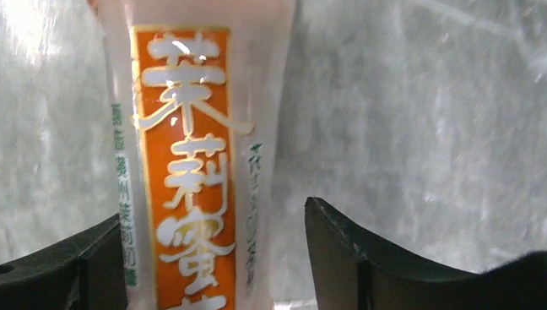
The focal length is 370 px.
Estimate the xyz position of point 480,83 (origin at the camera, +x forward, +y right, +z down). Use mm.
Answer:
(177, 96, -33)

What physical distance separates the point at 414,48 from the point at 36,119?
6.14 inches

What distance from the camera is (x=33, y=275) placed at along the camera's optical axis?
6.7 centimetres

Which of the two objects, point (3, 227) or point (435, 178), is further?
point (435, 178)

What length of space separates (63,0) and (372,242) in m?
0.127

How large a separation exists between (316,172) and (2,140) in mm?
126

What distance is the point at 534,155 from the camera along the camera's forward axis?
19.8cm

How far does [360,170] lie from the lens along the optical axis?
17.2cm

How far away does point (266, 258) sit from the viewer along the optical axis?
17.1 centimetres

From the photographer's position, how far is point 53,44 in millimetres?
124

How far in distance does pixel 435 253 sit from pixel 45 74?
0.653 feet

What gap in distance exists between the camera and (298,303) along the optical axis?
18.2cm

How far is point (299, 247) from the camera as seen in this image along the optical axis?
0.572ft

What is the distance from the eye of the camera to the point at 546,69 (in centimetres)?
18.5

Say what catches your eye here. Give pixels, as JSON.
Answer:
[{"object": "bottle", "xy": [193, 170]}]

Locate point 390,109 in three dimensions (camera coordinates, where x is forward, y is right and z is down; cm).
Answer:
(16.8, 5.2, -2.0)

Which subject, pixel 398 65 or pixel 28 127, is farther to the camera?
pixel 398 65
